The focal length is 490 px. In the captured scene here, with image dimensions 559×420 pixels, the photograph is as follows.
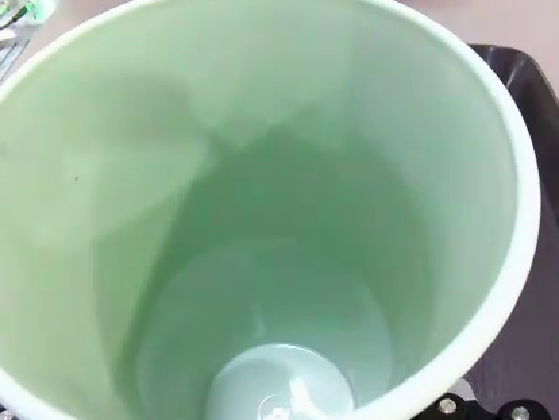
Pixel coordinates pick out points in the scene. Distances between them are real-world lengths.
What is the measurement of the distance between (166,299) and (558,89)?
30.2 cm

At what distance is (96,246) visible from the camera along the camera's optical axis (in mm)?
122

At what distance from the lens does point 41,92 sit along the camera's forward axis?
0.099m

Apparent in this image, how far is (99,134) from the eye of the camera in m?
0.115

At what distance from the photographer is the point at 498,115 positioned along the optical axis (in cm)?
8.0

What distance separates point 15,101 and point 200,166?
2.27 inches

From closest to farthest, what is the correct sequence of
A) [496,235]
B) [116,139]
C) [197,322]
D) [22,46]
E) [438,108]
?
[496,235] → [438,108] → [116,139] → [197,322] → [22,46]

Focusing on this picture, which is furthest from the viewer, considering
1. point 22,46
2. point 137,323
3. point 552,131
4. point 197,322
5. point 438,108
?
point 22,46

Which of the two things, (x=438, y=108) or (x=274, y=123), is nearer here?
(x=438, y=108)

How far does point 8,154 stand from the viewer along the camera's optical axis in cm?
9.3

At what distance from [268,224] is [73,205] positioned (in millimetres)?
63

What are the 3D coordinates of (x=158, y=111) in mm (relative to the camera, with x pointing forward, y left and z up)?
(123, 31, 26)

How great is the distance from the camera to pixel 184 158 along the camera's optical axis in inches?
5.30

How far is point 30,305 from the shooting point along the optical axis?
3.57 inches

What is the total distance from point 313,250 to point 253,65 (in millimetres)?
65

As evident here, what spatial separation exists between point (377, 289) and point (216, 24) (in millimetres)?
91

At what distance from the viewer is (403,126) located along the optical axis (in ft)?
0.365

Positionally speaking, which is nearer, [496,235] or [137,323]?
[496,235]

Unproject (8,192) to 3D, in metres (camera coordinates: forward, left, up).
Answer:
(0.092, 0.057, 0.003)

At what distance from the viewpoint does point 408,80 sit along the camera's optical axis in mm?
104

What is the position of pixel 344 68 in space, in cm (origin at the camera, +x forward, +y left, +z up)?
(11.4, -1.6, 3.4)

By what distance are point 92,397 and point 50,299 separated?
2.4 centimetres

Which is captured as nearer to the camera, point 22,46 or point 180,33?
point 180,33
